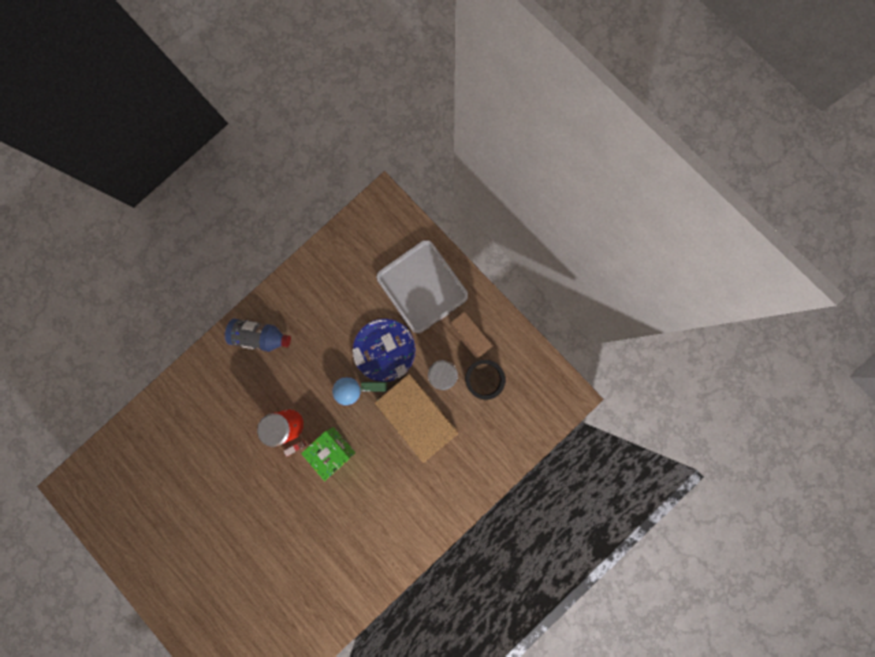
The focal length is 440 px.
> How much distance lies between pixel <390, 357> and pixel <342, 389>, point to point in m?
0.14 metres
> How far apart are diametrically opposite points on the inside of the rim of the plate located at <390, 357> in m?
0.15 metres
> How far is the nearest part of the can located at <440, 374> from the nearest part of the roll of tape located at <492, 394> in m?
0.02 metres
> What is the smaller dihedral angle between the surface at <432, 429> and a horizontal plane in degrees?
0 deg
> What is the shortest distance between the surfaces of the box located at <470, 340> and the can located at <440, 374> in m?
0.06 metres
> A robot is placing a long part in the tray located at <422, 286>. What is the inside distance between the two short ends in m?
0.17 metres
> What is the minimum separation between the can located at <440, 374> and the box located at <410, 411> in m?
0.03 metres
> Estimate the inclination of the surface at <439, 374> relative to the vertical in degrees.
90 deg
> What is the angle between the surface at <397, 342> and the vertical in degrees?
89 deg
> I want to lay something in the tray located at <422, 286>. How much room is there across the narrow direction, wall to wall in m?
0.15 metres
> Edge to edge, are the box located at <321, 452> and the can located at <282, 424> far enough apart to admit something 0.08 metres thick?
No
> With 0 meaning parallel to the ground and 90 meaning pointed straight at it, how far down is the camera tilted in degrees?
85 deg
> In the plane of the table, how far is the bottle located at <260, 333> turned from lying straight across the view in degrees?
10 deg
